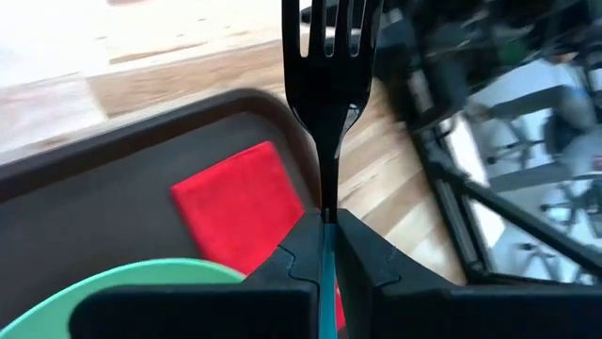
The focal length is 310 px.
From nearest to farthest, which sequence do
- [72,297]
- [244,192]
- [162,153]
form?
[72,297]
[162,153]
[244,192]

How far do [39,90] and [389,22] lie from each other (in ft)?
0.94

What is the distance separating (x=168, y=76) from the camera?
0.29 m

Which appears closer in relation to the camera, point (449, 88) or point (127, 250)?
point (449, 88)

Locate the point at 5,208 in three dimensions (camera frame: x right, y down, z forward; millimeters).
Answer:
(-211, 25, 213)

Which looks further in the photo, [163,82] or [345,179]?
[345,179]

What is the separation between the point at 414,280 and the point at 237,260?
26.1cm

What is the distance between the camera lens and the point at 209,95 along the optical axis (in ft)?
1.02

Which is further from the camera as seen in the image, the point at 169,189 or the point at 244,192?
the point at 244,192

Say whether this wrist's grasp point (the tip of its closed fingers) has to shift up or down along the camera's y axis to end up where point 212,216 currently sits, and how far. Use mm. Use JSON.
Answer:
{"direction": "down", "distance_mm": 22}

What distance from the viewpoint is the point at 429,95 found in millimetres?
239

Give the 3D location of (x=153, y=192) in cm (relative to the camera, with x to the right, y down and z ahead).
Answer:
(-13.3, 1.8, 26.9)

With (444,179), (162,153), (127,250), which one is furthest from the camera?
(444,179)

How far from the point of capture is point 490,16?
0.25m

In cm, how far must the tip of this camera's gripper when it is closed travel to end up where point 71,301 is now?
20.4

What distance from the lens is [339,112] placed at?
0.297 ft

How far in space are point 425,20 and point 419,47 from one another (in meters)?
0.03

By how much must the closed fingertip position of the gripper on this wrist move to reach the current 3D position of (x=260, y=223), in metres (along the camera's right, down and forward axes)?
(-0.055, 0.034, 0.206)

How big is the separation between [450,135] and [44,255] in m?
0.55

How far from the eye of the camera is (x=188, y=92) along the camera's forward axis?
30.0 cm

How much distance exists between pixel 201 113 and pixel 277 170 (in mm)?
98

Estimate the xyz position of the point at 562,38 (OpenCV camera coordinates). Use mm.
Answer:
(230, -119, 267)

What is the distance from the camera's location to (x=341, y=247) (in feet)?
0.29

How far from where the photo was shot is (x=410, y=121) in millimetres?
272

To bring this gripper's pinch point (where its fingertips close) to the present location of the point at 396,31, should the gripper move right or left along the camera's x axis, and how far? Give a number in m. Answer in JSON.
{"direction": "right", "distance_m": 0.063}

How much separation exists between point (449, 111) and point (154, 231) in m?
0.26

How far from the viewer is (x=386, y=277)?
0.204 feet
